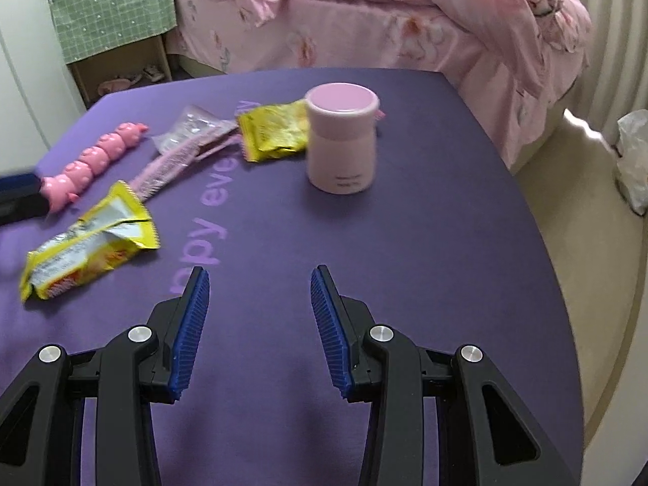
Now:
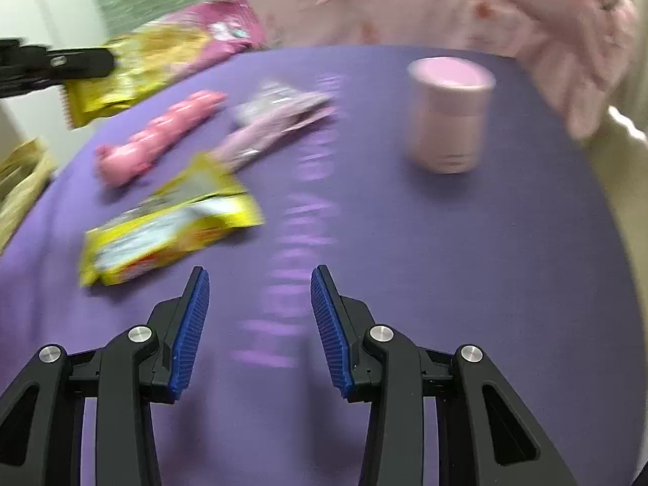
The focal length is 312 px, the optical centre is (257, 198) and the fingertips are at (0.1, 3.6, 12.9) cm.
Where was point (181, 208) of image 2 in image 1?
[98, 233]
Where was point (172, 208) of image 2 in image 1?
[91, 232]
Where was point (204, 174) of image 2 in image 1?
[120, 201]
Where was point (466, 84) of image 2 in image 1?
[352, 109]
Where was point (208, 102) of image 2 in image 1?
[132, 133]
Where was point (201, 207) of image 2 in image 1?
[113, 232]
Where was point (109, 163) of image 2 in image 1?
[46, 192]
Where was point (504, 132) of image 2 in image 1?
[416, 148]
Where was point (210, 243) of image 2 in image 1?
[120, 264]
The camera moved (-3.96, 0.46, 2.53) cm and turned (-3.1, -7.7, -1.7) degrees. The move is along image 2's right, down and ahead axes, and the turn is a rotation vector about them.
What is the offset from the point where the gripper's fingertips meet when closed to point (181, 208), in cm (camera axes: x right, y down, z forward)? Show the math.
Match in image 1: (98, 233)
Lens distortion: too large to triangulate
Depth ≈ 18.9 cm
Right of the camera = (x − centre x) × depth / focal length = (181 − 257) × 18.9 / 312 = -4.6 cm
Down from the camera = (y − centre y) × depth / focal length = (208 − 198) × 18.9 / 312 = 0.6 cm
From the fingertips = (right, down, depth) − fingertips = (-4.6, 0.6, 18.9) − (0.1, 3.6, 12.9) = (-4.7, -3.0, 6.0) cm
Between the fingers? no
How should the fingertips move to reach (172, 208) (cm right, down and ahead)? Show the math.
Match in image 1: (91, 232)
Lens distortion: too large to triangulate
Depth ≈ 19.3 cm
Right of the camera = (x − centre x) × depth / focal length = (172 − 257) × 19.3 / 312 = -5.3 cm
Down from the camera = (y − centre y) × depth / focal length = (208 − 198) × 19.3 / 312 = 0.6 cm
From the fingertips = (right, down, depth) − fingertips = (-5.3, 0.6, 19.3) − (0.1, 3.6, 12.9) = (-5.4, -3.0, 6.4) cm
Between the fingers? no
